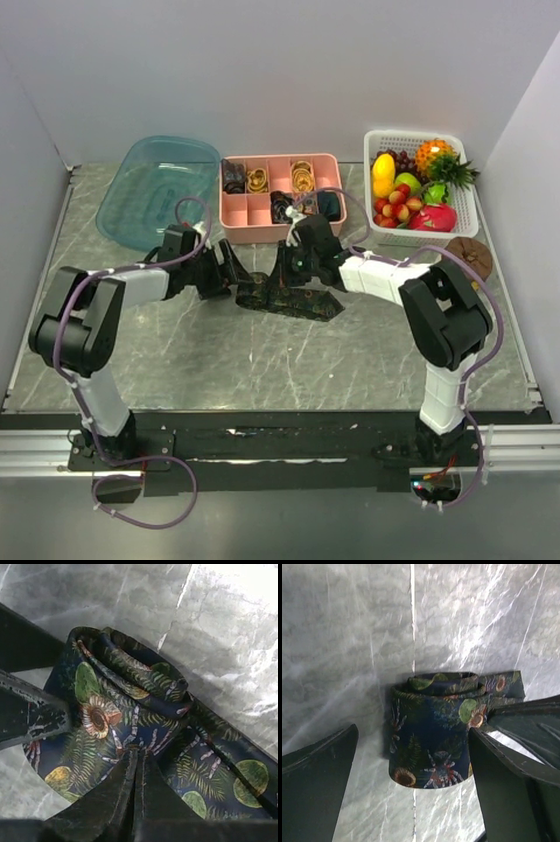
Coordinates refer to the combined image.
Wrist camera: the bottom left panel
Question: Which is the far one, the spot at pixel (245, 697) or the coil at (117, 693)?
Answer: The farther one is the spot at pixel (245, 697).

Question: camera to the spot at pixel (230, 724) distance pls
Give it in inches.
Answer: 6.9 in or so.

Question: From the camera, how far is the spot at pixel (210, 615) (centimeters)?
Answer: Roughly 17.5 cm from the viewpoint.

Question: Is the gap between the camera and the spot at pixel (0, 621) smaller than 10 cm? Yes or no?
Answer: no

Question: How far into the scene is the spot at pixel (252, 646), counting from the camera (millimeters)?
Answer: 165 mm.

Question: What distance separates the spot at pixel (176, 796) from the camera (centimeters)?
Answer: The depth is 9.4 cm.

